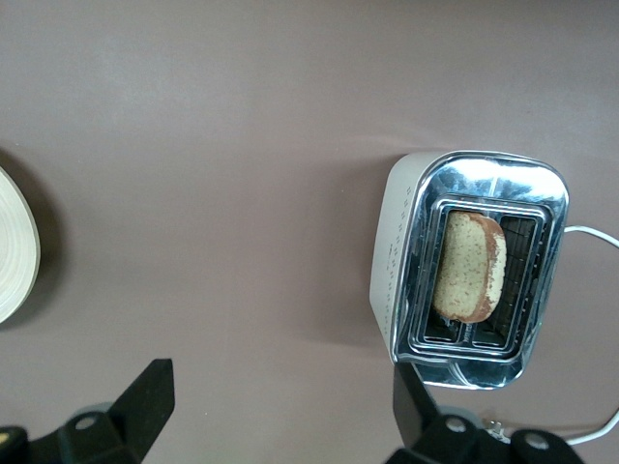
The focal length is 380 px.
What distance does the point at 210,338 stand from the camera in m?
0.583

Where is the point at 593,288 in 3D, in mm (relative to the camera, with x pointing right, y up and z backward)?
(428, -84, -563)

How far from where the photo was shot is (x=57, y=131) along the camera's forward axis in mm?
519

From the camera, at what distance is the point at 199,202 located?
53.9 cm

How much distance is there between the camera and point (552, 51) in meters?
0.495

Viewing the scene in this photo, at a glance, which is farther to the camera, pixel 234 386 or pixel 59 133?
pixel 234 386

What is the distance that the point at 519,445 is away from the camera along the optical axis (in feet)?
0.311

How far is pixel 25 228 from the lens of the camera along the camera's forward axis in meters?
0.510

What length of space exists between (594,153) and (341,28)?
39.3 centimetres

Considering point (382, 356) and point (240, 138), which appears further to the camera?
point (382, 356)

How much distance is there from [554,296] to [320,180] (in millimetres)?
399

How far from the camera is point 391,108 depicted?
511mm

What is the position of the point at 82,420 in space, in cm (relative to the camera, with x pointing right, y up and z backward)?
(-6.6, -5.3, -10.6)

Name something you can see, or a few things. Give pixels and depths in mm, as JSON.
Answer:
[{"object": "toaster", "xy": [392, 261], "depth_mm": 412}]

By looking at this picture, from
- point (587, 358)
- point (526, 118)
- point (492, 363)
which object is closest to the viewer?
point (492, 363)

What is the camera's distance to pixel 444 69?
50.0 cm

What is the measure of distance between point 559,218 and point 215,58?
0.452m

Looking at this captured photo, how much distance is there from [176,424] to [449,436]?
0.637 m
